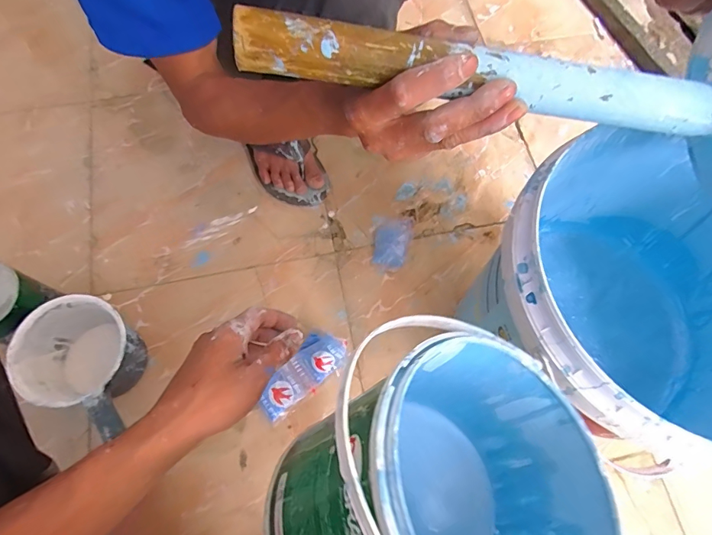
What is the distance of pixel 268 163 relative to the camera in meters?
0.763

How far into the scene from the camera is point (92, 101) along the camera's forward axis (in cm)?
84.3

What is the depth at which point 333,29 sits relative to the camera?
25.9 centimetres

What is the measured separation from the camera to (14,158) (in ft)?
2.623

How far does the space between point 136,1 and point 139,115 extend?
19.64 inches

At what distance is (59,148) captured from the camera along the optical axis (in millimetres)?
802

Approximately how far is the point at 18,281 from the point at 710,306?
34.60 inches

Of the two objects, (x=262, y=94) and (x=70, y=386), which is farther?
(x=70, y=386)

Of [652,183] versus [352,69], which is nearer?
[352,69]

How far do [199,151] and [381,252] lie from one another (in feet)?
1.294

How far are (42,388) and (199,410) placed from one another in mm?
385

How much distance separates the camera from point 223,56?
511 mm

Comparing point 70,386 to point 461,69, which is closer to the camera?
point 461,69

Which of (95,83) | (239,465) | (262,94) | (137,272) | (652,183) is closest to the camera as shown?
(262,94)

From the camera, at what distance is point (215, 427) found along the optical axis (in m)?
0.336

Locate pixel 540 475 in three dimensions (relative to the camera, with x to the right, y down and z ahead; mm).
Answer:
(144, 162, 338)

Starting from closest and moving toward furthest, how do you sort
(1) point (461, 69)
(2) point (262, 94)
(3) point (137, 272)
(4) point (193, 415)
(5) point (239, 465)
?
(1) point (461, 69), (4) point (193, 415), (2) point (262, 94), (5) point (239, 465), (3) point (137, 272)

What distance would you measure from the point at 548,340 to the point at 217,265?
551 millimetres

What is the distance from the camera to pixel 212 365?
1.151 ft

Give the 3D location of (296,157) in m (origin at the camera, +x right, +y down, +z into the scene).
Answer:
(-0.103, -0.191, 0.756)

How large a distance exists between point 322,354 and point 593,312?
0.387 meters

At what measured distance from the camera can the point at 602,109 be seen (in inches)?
10.92

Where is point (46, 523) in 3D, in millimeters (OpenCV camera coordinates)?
(-210, 174, 294)
